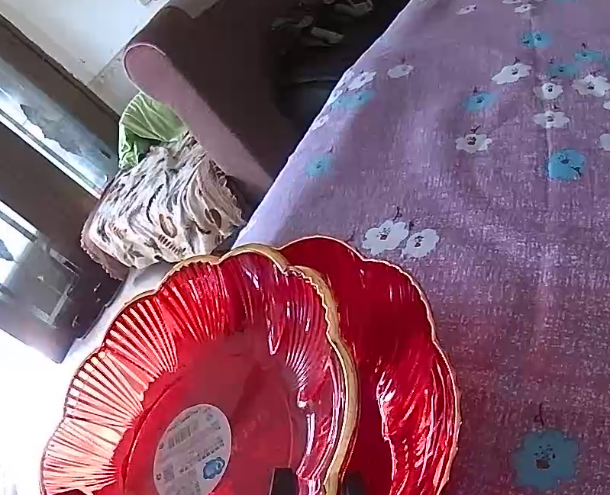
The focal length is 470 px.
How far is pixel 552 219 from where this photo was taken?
0.613 ft

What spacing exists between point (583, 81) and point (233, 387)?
0.26 meters

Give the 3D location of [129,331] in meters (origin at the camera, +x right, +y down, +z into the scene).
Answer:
(-0.083, 0.037, 0.209)

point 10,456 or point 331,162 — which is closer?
point 331,162

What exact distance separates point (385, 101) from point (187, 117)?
3.754ft

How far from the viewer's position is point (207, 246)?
6.185ft

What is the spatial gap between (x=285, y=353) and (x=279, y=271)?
0.099 ft

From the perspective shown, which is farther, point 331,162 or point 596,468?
point 331,162

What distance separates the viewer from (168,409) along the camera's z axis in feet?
0.63

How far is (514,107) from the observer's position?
254 millimetres

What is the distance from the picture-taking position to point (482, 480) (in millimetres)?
127

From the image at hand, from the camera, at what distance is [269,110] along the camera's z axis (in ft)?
4.63

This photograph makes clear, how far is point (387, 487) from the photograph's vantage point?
0.11 m

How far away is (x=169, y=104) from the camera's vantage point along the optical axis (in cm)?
133.0

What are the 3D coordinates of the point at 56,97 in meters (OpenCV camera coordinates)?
(-1.687, -1.142, 2.837)

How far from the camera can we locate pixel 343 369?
130 mm

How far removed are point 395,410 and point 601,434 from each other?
0.07m

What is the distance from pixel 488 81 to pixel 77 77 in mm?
3376

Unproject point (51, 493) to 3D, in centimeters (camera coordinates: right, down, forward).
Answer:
(-12.1, 10.7, 17.3)

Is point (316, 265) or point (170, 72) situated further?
point (170, 72)

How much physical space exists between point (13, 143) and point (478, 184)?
3.16 m

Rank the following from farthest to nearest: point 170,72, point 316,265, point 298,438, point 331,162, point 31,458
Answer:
point 31,458 > point 170,72 > point 331,162 > point 316,265 > point 298,438

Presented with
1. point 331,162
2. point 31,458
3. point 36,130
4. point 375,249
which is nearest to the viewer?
point 375,249
